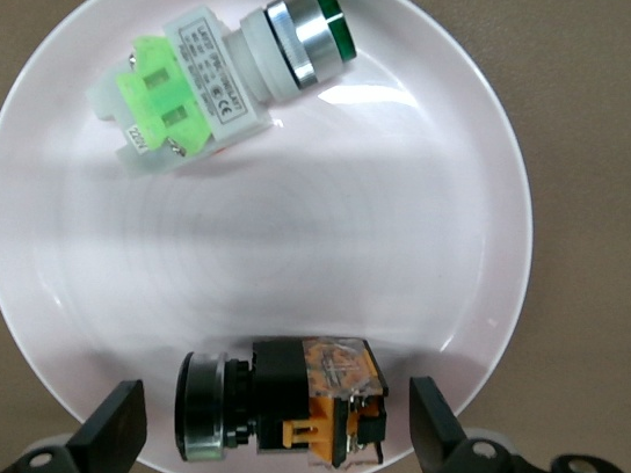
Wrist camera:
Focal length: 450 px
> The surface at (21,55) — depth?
Looks like 156 mm.
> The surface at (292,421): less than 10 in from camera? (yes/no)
Yes
